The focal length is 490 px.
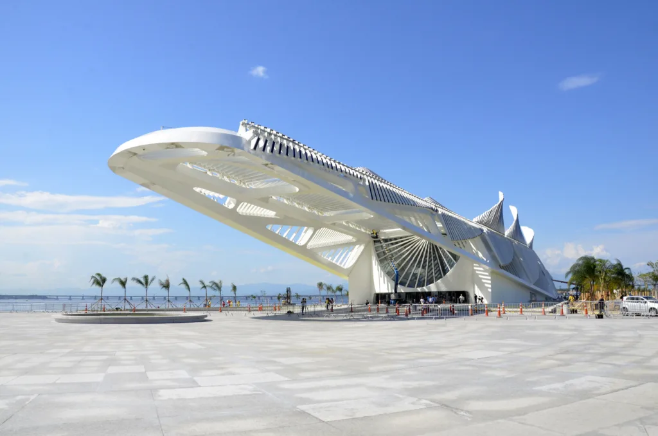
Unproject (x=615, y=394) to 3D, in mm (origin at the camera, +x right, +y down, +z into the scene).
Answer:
(4125, 2541, 7105)

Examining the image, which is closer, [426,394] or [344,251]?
[426,394]

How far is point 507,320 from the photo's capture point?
2694 centimetres

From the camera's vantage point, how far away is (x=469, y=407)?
21.0 feet

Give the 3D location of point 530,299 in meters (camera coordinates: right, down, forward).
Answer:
(23.02, 9.36, 56.34)

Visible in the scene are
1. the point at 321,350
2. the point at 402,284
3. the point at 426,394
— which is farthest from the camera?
the point at 402,284

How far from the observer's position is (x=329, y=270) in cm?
5188

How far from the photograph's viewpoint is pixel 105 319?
24.4 metres

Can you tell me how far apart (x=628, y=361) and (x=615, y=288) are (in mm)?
78740

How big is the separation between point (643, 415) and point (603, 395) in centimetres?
113

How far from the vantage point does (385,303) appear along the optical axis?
53656 millimetres

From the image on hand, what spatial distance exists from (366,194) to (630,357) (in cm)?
2448

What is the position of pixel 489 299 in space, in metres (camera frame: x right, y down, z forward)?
(15.16, 7.69, 46.62)

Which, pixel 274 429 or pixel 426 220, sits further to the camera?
pixel 426 220

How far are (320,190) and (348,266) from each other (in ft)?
81.3

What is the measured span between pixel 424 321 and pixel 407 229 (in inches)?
483

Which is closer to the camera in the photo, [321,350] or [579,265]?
[321,350]

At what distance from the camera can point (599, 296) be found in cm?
7081

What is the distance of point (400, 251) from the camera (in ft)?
176

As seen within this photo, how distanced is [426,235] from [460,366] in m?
30.5

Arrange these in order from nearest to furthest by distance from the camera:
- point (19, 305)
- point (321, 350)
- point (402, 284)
point (321, 350), point (19, 305), point (402, 284)

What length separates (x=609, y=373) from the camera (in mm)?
8922

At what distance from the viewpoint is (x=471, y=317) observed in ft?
99.6
